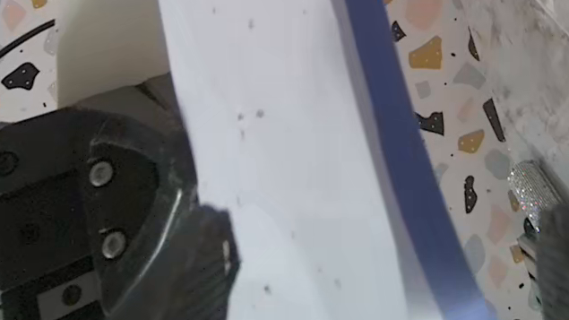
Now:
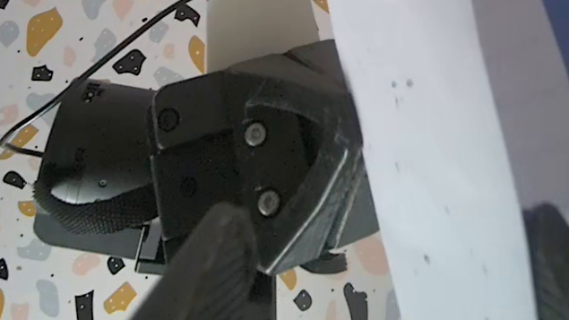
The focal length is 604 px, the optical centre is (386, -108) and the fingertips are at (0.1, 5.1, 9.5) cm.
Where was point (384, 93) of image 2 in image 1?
[228, 127]
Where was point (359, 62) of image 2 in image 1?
[199, 98]
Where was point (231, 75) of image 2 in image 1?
[77, 112]
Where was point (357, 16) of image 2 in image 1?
[200, 51]
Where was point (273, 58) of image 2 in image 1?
[126, 91]
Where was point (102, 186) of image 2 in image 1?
out of view
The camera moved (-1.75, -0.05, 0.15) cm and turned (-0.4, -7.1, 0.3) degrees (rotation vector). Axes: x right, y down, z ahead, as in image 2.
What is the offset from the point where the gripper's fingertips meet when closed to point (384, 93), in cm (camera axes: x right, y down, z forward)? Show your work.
In image 1: (228, 127)
Lens distortion: small
Without the rotation = (228, 127) rotated by (0.4, 7.1, -0.3) degrees = (307, 117)
Shift in x = 307 - 384 = -77 px
Pixels from centre = 307 - 386 = -79 px
Depth = (focal length * move right - pixels from centre * move ahead) / shift = (604 * (-1.75) - (-79) * 0.15) / (-77) = (-1057 - (-11.85)) / (-77) = -1045.15 / (-77) = 13.6 cm
Right of the camera ≈ 0.0 cm
Down from the camera ≈ 4.2 cm
Offset = (right, down, depth) - fingertips = (0.0, 4.2, 13.6) - (0.1, 5.1, 9.5) = (-0.1, -0.9, 4.1) cm
Would the fingertips close on that exact spot? no
